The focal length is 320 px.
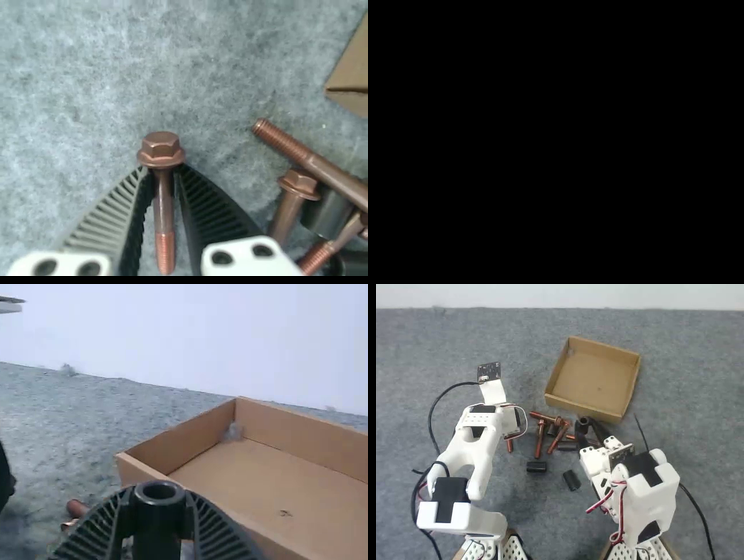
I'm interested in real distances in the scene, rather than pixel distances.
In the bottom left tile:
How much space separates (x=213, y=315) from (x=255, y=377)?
0.317ft

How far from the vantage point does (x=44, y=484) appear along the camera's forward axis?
0.844 ft

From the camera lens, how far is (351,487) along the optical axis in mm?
251

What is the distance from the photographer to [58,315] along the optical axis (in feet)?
1.697

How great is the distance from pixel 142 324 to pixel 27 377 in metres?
0.211

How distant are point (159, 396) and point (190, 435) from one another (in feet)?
0.583

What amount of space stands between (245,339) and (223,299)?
0.057 metres

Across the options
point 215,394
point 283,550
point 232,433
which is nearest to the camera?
point 283,550

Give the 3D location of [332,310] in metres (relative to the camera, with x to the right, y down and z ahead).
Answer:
(0.162, -0.121, 0.363)

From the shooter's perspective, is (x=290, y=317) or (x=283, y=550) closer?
(x=283, y=550)

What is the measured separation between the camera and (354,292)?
0.349 meters

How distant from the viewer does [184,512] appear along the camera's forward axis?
0.117m

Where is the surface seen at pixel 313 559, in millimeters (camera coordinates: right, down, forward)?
(55, 58, 139)

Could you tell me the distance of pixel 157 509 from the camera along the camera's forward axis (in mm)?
110

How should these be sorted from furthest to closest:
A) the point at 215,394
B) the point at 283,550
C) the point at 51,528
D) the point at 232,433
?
the point at 215,394, the point at 232,433, the point at 51,528, the point at 283,550

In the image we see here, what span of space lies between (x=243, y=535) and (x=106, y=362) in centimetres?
46.1

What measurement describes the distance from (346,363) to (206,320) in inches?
6.83

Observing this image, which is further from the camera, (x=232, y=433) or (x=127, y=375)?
(x=127, y=375)

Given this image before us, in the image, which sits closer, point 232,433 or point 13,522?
point 13,522

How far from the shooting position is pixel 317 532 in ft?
0.692

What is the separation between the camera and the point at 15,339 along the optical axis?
57.9 centimetres

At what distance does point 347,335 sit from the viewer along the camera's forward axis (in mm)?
368

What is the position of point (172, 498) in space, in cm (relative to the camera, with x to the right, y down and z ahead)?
(-0.4, 2.7, 11.4)
